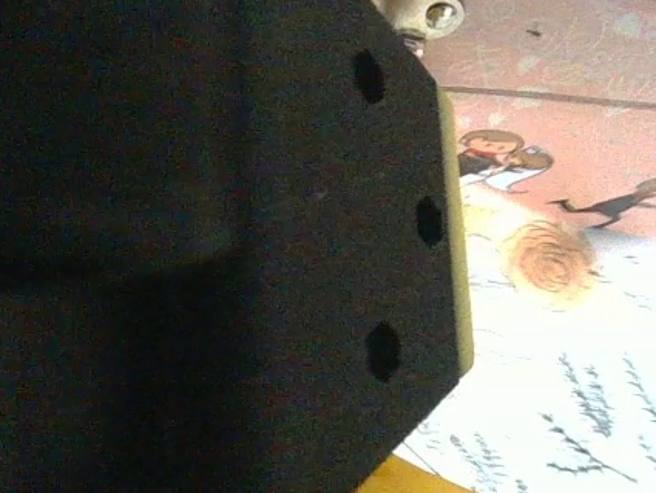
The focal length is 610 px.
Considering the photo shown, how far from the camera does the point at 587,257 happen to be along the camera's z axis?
0.182 metres

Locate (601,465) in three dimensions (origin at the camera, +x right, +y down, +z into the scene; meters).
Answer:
(0.070, 0.057, 0.163)

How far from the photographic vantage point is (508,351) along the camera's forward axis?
6.56 inches

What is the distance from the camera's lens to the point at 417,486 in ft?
0.251

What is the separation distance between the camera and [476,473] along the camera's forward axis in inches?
6.07

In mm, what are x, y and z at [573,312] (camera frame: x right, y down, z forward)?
(68, 18, 175)

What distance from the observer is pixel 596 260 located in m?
0.182

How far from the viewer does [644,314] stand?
18.0cm

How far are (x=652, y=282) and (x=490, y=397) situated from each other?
64 mm

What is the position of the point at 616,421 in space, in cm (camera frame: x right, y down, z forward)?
(7.6, 4.6, 16.8)

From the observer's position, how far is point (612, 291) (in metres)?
0.180

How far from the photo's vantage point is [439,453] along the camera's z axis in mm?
153

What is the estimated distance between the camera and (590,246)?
18.3cm

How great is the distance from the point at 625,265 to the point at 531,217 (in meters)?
0.031
